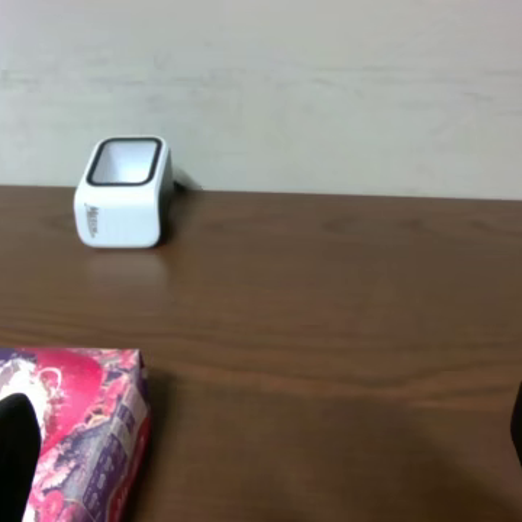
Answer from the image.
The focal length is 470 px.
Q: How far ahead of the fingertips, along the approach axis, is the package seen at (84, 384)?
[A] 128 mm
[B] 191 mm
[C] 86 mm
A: [A] 128 mm
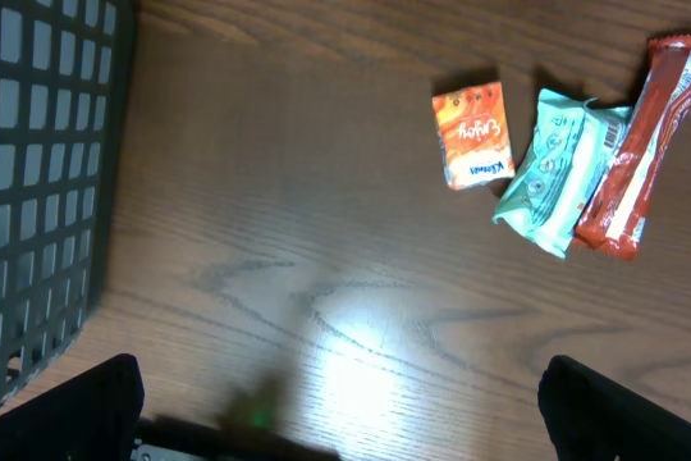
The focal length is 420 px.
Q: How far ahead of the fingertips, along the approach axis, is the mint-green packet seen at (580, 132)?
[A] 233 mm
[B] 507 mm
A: [A] 233 mm
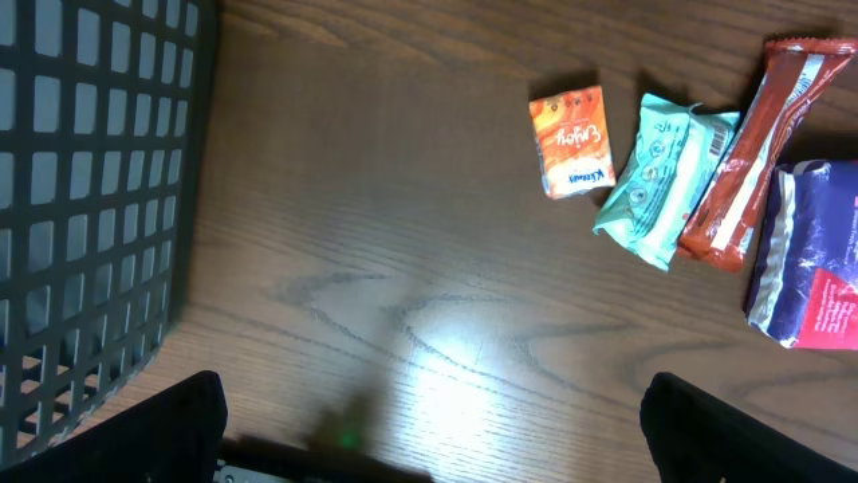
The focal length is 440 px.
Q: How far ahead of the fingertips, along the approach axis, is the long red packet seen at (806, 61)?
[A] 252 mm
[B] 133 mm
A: [A] 252 mm
